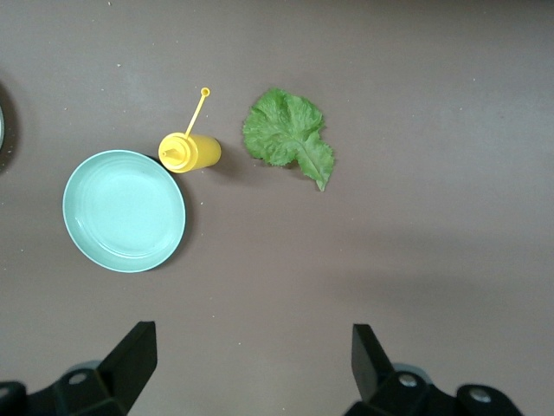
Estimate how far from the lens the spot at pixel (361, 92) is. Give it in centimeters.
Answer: 51.1 centimeters.
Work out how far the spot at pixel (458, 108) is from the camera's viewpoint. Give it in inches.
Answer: I'd estimate 20.1 inches.
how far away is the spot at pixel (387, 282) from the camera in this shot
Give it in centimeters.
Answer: 56.1 centimeters from the camera.
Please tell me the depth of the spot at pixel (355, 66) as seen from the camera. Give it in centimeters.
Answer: Looks like 50.5 centimeters.
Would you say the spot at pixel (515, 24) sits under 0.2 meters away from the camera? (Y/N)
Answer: N
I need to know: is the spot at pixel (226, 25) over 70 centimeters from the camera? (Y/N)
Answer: N
